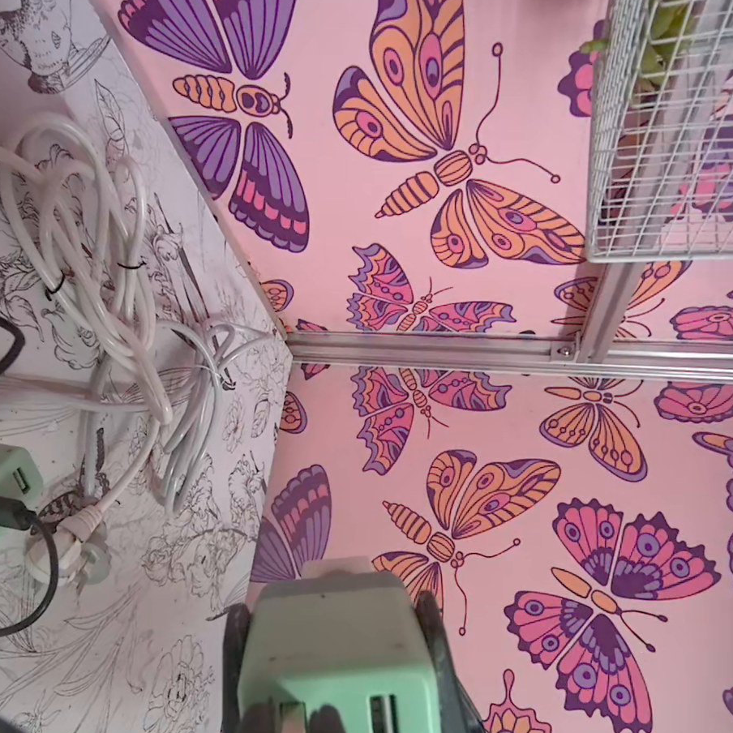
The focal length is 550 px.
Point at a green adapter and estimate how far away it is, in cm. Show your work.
Location: (332, 649)
Endpoints: (239, 689), (435, 672)
Span in the image = √((435 − 239)² + (689 − 672)²) = 197 px
Physical span ≈ 4.0 cm
Depth = focal length × physical span / span in the image = 550 × 4.0 / 197 = 11.2 cm
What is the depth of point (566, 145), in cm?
46.3
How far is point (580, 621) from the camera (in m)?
0.634
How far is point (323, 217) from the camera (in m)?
0.597
